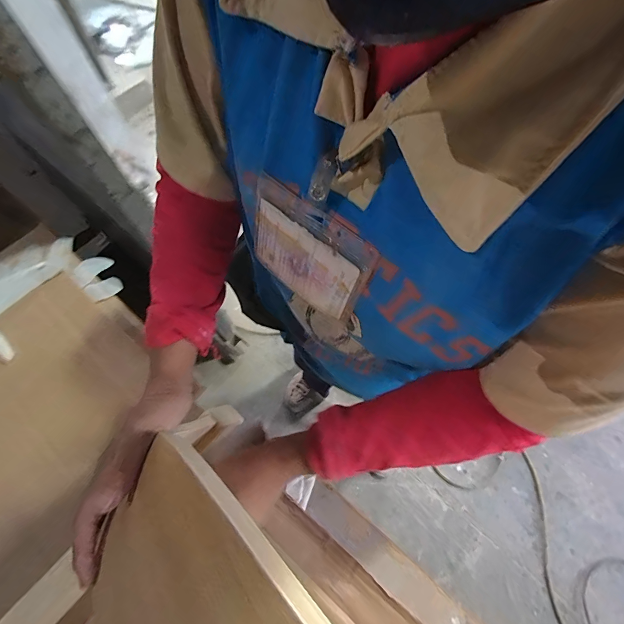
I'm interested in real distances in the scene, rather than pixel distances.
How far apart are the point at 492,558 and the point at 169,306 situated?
124.0 cm

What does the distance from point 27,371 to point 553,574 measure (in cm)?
139.7

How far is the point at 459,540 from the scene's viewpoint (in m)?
1.07

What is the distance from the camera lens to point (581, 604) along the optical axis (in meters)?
1.00

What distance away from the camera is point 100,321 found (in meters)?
0.54

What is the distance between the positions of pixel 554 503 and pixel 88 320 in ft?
4.43

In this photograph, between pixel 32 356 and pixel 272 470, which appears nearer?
pixel 272 470

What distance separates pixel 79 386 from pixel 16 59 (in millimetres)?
397

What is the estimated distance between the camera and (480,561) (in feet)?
3.41

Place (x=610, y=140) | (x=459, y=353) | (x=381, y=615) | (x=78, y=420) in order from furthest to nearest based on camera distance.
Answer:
(x=78, y=420) → (x=381, y=615) → (x=459, y=353) → (x=610, y=140)

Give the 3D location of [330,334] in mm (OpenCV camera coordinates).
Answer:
(19, 23, 355)

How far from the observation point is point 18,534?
0.42 meters

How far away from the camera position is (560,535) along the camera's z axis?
1.06 meters

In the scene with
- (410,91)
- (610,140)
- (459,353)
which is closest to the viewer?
(610,140)

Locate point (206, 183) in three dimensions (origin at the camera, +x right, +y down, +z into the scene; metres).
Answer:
(-0.090, -0.110, 0.297)

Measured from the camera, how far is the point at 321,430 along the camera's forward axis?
318mm

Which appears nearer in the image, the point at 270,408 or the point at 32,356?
the point at 32,356

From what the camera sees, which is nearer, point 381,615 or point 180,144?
point 180,144

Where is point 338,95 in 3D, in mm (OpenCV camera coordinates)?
(13, -112, 180)

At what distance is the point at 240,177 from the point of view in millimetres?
278

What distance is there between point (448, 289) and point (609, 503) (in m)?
1.40

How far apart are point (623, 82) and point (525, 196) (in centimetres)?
4.2

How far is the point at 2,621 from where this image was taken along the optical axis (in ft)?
1.10
